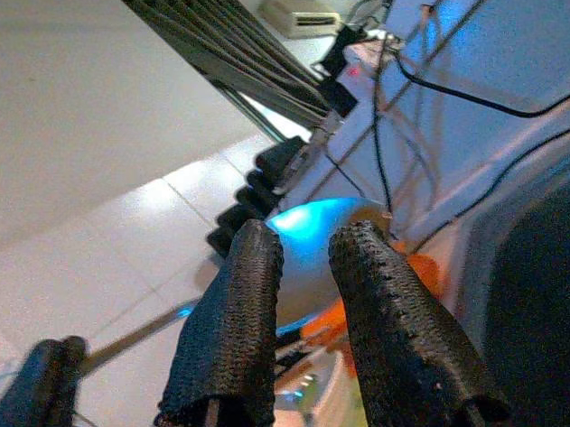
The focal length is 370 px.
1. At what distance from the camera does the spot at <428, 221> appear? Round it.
Around 0.57 meters
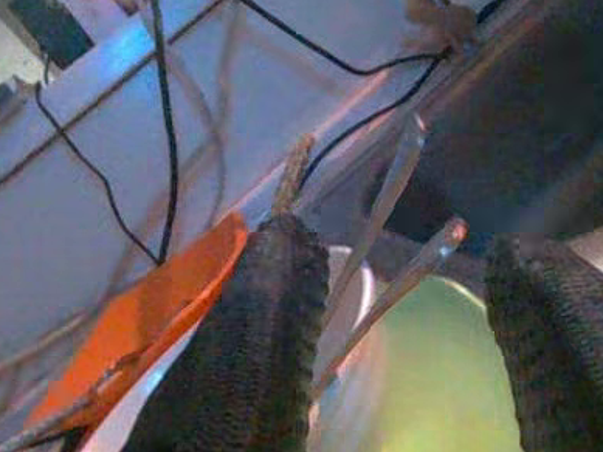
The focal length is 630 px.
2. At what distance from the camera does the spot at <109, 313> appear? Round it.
Around 0.51 meters
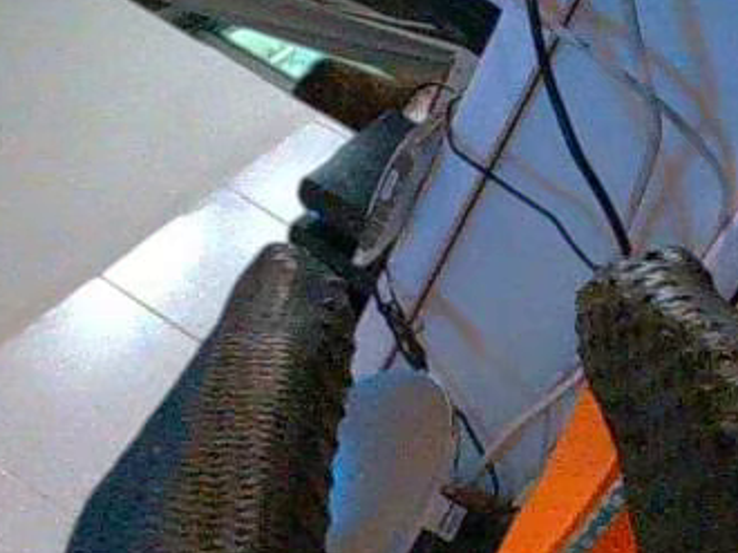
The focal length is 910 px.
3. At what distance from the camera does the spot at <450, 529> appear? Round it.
Around 0.76 meters
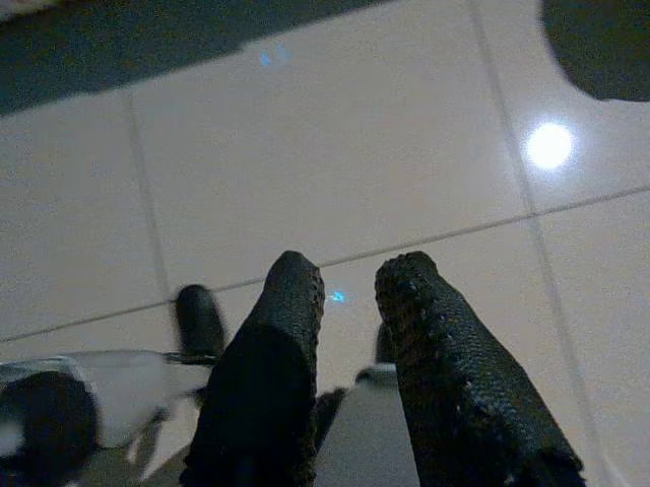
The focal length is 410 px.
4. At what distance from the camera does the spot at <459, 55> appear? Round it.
Around 0.64 meters
